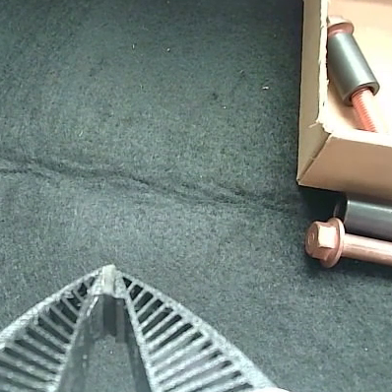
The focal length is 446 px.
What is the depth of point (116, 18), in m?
0.23
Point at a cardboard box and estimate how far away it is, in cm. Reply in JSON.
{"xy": [391, 163], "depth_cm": 17.3}
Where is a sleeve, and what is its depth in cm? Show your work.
Pixel: (386, 221)
Edges: (378, 238), (385, 201)
Size in the image = √((385 - 378)² + (238 - 201)²) = 38 px
Actual size ≈ 1.5 cm
Depth = focal length × actual size / size in the image = 446 × 1.5 / 38 = 17.6 cm
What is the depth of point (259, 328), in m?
0.17
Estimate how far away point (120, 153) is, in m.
0.20
